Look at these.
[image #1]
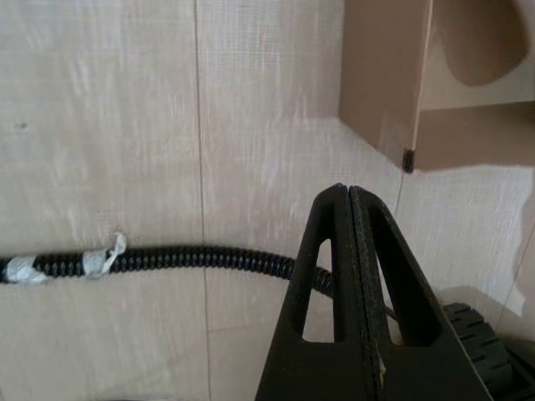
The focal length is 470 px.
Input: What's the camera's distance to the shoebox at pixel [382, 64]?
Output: 34cm.
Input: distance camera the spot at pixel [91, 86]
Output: 38cm.
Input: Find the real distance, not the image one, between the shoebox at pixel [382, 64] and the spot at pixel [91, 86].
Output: 22cm.
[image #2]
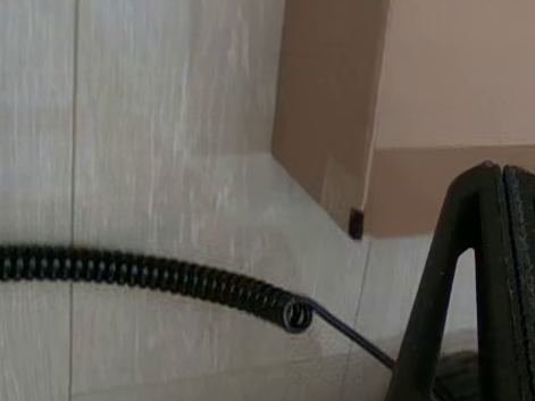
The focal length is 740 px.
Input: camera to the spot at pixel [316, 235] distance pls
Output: 54cm.
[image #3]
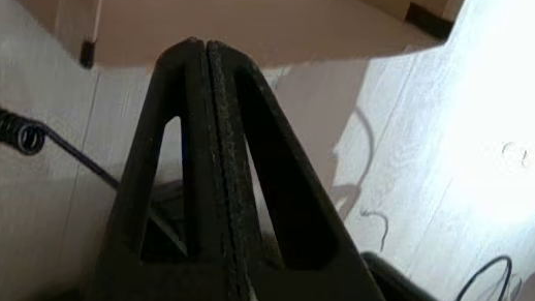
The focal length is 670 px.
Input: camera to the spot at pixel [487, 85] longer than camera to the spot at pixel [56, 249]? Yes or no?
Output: Yes.
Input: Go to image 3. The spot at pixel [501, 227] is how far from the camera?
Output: 121cm.
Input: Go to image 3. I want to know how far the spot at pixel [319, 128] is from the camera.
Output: 75cm.
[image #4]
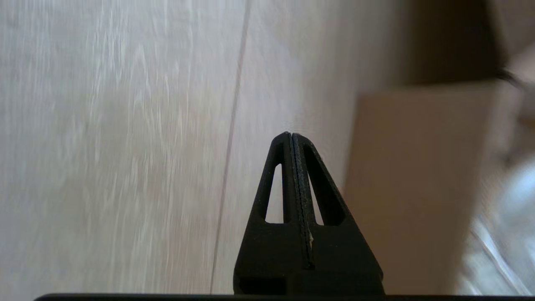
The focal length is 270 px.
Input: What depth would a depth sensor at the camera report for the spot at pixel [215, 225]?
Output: 27cm.
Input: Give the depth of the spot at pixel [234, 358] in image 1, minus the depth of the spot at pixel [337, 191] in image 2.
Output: 14cm.
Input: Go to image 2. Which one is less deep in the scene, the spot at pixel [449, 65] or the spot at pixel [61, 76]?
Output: The spot at pixel [61, 76].
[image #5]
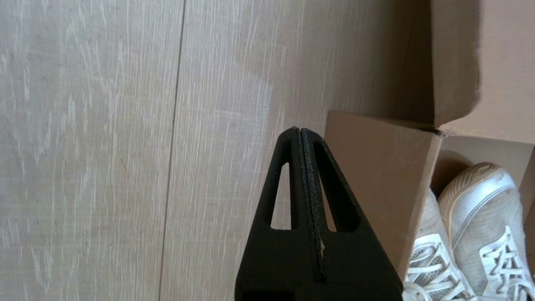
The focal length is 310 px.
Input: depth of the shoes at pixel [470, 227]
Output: 28cm.
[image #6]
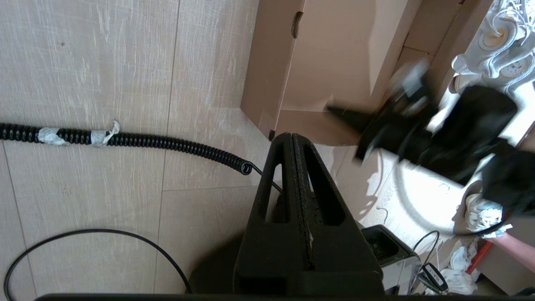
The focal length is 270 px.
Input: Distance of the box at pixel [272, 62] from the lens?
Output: 37cm.
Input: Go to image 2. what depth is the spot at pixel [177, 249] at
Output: 51cm.
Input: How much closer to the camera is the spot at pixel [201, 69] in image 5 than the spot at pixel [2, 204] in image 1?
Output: 15cm.
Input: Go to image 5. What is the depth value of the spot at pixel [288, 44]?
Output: 27cm.
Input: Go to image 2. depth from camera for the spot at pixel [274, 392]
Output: 58cm.
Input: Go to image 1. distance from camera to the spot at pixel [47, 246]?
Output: 43cm.
